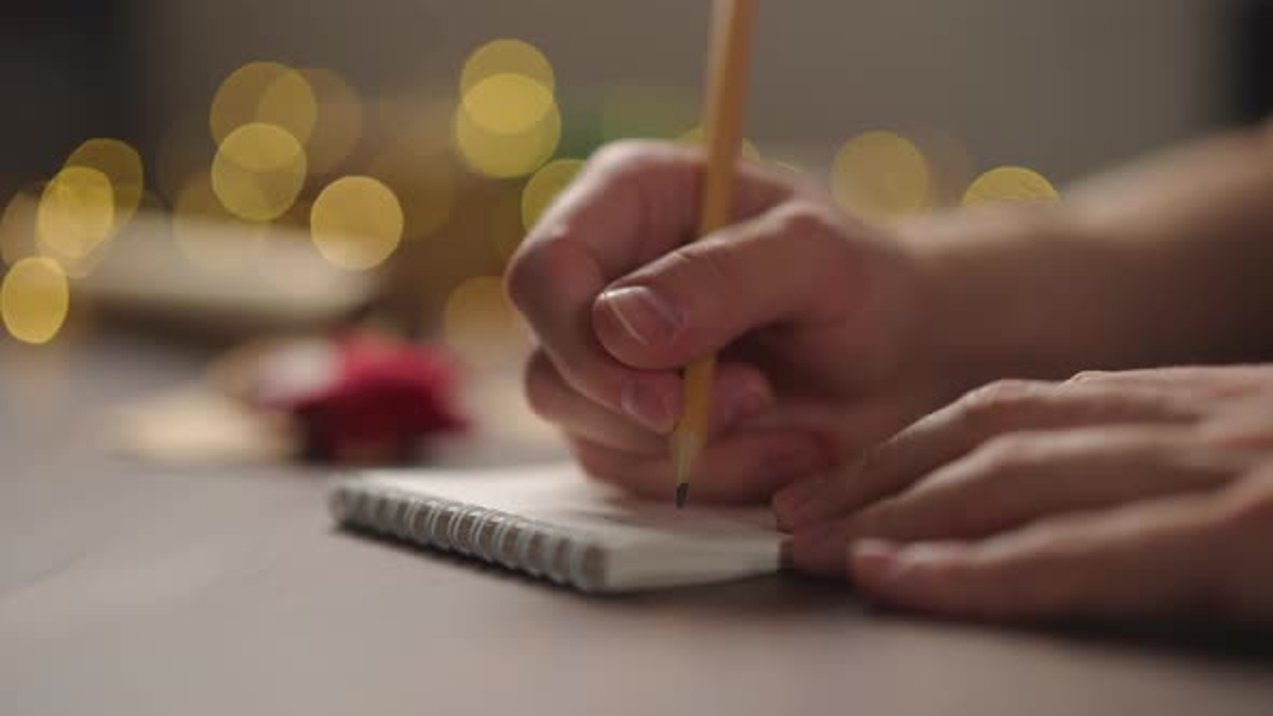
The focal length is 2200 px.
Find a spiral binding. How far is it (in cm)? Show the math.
Position in the image: (471, 533)
Opposite edges: (331, 494), (605, 570)
Apparent size = √((605 - 331)² + (570 - 494)²) = 284 px
Actual size ≈ 5.7 cm
Depth = focal length × actual size / apparent size = 2200 × 5.7 / 284 = 44.2 cm
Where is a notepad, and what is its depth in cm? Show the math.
Position in the image: (559, 527)
Opposite edges: (331, 497), (779, 557)
Apparent size = √((779 - 331)² + (557 - 497)²) = 452 px
Actual size ≈ 9.0 cm
Depth = focal length × actual size / apparent size = 2200 × 9.0 / 452 = 43.8 cm
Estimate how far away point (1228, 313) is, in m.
0.61
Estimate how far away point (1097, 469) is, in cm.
38.1
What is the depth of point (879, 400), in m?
0.53
